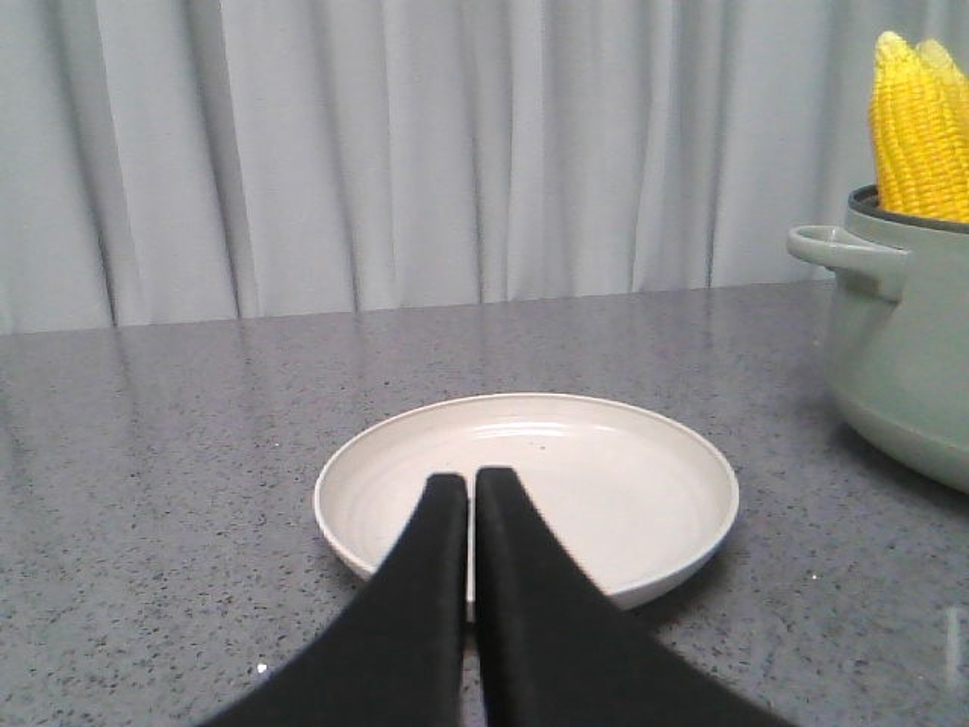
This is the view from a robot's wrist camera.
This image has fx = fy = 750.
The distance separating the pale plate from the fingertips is 27.4 centimetres.
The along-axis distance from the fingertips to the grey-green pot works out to 22.9 centimetres.
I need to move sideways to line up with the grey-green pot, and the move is 20.9 centimetres right.
